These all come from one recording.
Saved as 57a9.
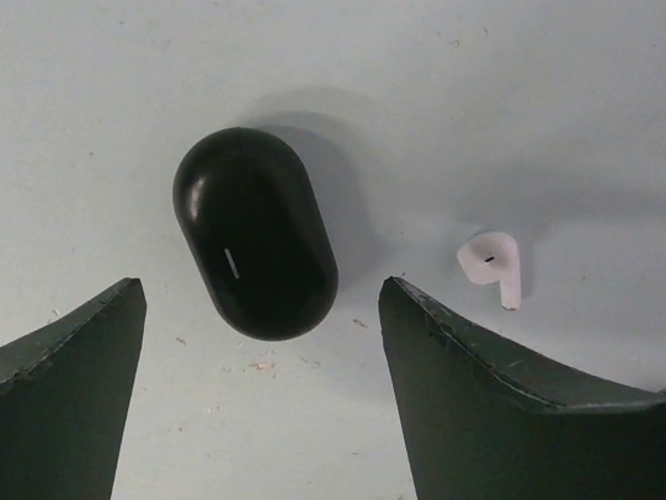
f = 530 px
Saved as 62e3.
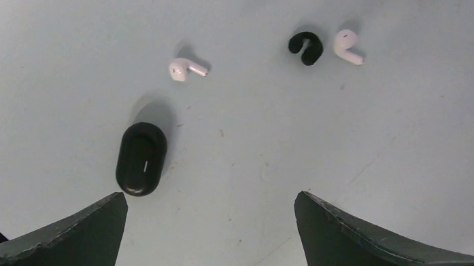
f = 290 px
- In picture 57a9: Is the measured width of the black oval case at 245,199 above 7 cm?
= Nope
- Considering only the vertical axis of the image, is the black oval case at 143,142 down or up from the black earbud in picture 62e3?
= down
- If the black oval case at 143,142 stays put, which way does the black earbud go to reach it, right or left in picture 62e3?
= left
